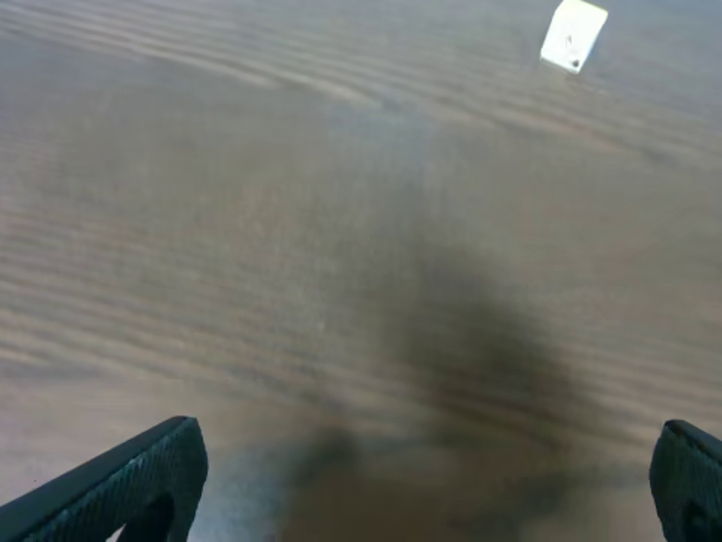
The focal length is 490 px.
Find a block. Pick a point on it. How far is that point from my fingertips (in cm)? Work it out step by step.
Where the fingertips would meet: pixel (419, 445), depth: about 9.5 cm
Block: pixel (573, 21), depth: about 31.3 cm
Forward = object depth - fingertip depth = 31.3 - 9.5 = 21.8 cm
Right of the fingertips: about 9.7 cm
Down from the fingertips: about -19.5 cm
Distance = sqrt(forward^2 + right^2 + down^2) = sqrt(21.8^2 + 9.7^2 + (-19.5)^2) = 30.8 cm
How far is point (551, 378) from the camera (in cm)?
20.8
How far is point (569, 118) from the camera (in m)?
0.30
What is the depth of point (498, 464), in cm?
18.7
